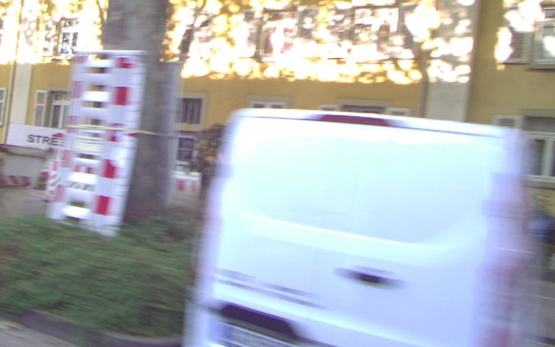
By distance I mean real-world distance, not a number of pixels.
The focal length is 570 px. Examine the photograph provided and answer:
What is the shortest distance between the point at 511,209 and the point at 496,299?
0.43 m

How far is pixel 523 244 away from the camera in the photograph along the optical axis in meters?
2.98

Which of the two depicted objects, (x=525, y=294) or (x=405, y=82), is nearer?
(x=525, y=294)

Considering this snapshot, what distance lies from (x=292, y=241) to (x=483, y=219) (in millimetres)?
958

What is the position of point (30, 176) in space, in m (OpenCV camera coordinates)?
(-4.34, 0.06, 9.47)

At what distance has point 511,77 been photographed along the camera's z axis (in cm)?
1615

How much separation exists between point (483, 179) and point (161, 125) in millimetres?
4517

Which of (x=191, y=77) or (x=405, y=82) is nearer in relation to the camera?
(x=405, y=82)

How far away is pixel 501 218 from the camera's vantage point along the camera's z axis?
2.96 metres

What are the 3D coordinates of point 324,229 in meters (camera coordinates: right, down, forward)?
(0.24, 0.29, 3.17)

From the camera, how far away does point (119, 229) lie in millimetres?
6031

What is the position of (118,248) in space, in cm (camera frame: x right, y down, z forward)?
(-150, 68, 517)

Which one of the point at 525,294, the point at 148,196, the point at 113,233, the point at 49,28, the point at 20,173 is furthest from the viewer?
the point at 49,28

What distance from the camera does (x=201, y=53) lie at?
1927 centimetres

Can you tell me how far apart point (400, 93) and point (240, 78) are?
5.10 meters

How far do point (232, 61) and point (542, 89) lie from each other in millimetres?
8914

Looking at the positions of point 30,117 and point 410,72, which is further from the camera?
point 30,117

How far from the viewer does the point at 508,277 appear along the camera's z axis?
2.98 meters

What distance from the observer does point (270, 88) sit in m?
18.2

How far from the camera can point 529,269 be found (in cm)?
307

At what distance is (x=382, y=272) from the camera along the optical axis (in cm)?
299

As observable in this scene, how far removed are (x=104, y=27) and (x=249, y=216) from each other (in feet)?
12.9

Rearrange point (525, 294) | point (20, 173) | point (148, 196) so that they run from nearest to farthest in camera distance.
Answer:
point (525, 294) → point (148, 196) → point (20, 173)
